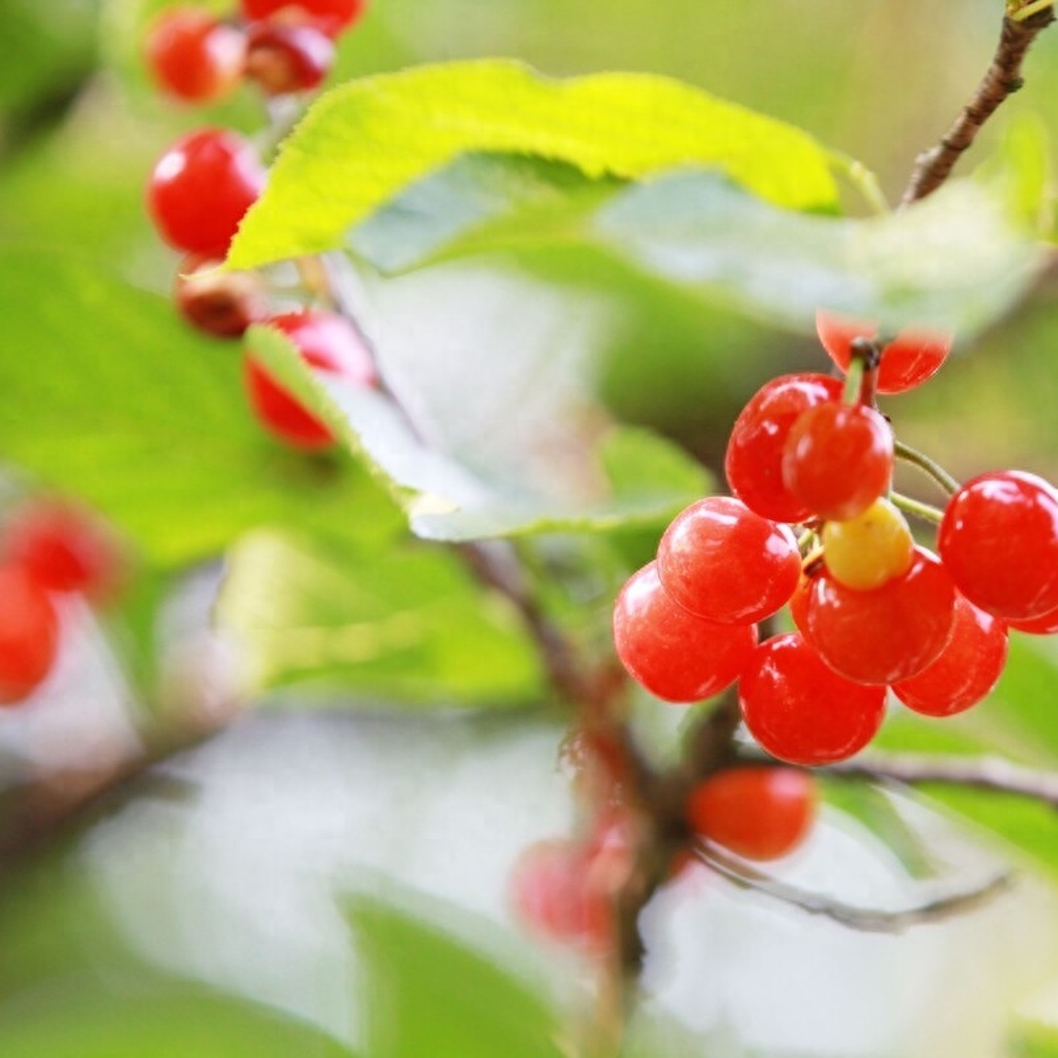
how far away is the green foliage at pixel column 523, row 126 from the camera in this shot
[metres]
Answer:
0.210 m
